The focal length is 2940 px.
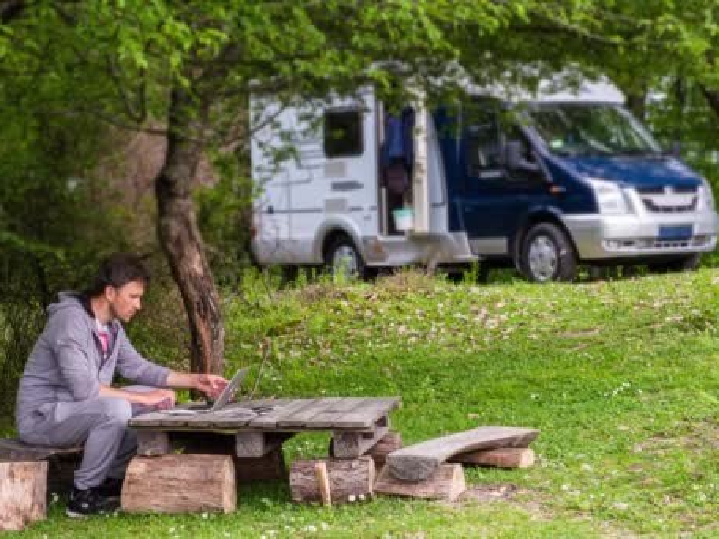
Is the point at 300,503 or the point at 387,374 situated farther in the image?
the point at 387,374

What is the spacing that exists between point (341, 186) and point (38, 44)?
16394 millimetres

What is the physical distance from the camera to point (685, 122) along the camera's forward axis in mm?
44802

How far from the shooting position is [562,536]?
42.1 feet

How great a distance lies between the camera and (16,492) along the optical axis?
14471mm

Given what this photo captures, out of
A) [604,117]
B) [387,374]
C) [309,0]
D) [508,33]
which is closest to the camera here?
[309,0]

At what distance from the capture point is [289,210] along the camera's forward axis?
3958 cm

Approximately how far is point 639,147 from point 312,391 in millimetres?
13493

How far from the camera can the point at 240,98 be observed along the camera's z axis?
99.1ft

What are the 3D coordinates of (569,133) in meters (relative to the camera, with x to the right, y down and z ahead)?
(2.44, -1.58, 34.09)

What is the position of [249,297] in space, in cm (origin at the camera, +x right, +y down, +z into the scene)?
(-102, 26, 2739)

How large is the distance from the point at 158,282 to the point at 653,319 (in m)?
4.02

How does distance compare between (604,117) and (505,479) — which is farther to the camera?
(604,117)

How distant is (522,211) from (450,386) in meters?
12.5

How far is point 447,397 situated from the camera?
20.9 meters

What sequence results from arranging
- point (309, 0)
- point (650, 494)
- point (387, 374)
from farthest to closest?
point (387, 374), point (309, 0), point (650, 494)

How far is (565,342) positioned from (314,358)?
2.29 metres

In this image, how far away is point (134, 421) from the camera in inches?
572

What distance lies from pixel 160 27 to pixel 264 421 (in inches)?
127

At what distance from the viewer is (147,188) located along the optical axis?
1546 inches

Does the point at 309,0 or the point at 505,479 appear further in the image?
the point at 309,0

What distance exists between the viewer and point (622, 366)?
21.0 metres

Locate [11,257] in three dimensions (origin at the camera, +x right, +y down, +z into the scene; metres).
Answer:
(-3.02, -0.10, 25.50)
